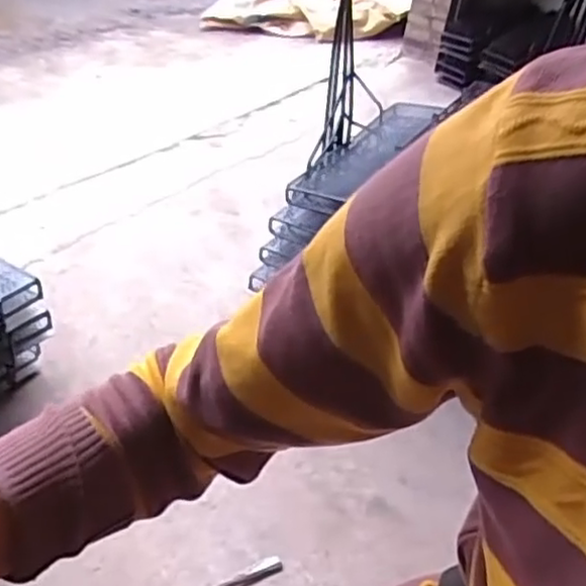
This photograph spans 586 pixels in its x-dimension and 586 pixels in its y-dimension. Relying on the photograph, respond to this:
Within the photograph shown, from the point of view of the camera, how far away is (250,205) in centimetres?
203.4

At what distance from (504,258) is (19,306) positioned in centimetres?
115.6

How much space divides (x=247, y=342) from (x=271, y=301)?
0.023m

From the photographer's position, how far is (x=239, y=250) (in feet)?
6.180

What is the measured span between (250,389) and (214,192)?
1.820 metres

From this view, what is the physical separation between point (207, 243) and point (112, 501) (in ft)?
5.065

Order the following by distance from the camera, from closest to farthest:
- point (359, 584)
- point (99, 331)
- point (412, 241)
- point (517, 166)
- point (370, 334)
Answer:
point (517, 166)
point (412, 241)
point (370, 334)
point (359, 584)
point (99, 331)

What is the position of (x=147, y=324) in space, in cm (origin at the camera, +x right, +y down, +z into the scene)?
(-33.6, 7.2, 161.1)

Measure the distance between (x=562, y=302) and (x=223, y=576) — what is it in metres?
1.029

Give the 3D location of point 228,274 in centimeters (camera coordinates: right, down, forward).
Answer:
(-16.7, -5.0, 181.2)

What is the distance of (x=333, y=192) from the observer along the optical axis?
149.2 centimetres

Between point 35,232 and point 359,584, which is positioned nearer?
point 359,584

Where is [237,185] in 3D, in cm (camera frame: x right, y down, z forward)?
(-16.9, -33.1, 212.9)

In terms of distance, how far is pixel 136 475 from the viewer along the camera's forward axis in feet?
1.241

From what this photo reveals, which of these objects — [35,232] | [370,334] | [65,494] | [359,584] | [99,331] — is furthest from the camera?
[35,232]

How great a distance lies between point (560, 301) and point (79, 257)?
167.4cm

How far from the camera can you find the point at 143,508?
1.276 feet

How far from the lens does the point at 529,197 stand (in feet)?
0.677

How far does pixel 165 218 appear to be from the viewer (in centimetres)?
195.0

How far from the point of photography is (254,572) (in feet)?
3.739

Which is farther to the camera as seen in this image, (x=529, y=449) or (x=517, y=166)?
(x=529, y=449)

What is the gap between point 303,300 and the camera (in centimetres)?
30.0

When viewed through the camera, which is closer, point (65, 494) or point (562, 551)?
point (562, 551)
